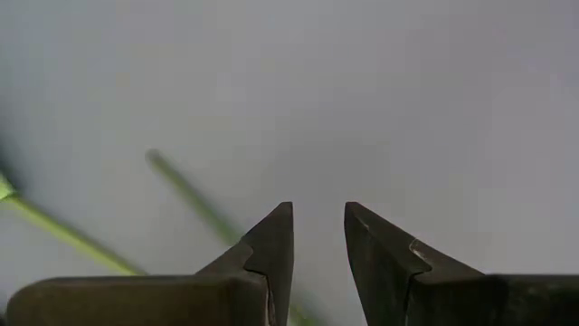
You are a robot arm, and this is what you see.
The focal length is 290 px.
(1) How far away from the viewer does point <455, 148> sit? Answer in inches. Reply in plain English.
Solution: The range from the camera to point <455, 148> is 7.0 in.
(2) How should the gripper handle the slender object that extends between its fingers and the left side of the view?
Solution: It should close gently across the narrow width of the object to avoid bending or crushing it.
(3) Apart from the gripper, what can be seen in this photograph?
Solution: Two thin green stems or sticks and a pale grey surface.
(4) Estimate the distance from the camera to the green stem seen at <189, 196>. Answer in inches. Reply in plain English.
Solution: The camera sees the green stem seen at <189, 196> at a depth of 6.6 in.
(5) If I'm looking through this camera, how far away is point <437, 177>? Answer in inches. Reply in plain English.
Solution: Along the camera's viewing axis, point <437, 177> is 7.0 in out.
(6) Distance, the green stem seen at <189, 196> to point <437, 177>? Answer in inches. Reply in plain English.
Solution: The real-world distance between the green stem seen at <189, 196> and point <437, 177> is approximately 5.8 in.
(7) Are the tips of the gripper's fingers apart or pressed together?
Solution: The fingertips are apart, with a clear gap between them.
